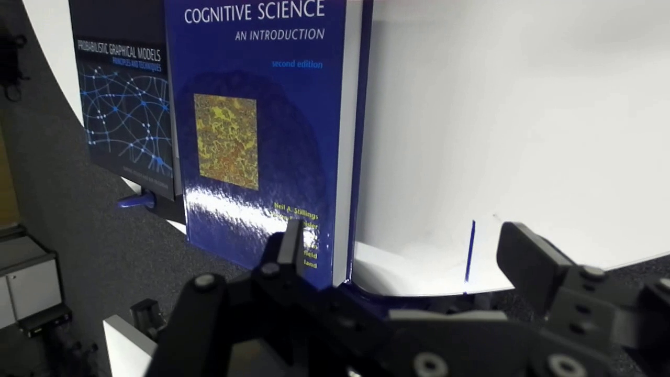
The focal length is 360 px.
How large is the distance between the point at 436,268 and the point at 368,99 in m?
0.155

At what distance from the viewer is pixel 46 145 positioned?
2.592 meters

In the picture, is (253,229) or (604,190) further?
(253,229)

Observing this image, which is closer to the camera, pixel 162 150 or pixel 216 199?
pixel 216 199

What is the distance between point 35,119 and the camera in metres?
2.591

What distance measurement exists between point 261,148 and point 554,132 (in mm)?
209

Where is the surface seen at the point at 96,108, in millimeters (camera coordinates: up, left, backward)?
(106, 310, -476)

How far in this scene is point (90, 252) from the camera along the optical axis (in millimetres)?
2576

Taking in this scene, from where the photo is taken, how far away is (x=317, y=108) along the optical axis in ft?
0.815

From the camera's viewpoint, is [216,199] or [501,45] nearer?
[501,45]

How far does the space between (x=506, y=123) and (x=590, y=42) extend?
6.5 cm

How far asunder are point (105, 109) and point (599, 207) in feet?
1.741

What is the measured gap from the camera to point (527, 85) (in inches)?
9.42

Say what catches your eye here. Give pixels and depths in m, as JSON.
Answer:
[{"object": "tabletop", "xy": [503, 131], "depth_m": 0.253}, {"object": "dark book", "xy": [125, 115], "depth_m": 0.437}, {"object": "blue book", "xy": [298, 152], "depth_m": 0.266}]

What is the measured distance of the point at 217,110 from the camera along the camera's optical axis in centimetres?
30.3

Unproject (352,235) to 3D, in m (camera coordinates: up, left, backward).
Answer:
(-0.040, -0.019, -0.299)

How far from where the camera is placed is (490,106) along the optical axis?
25.4cm

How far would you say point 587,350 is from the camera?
0.073 m
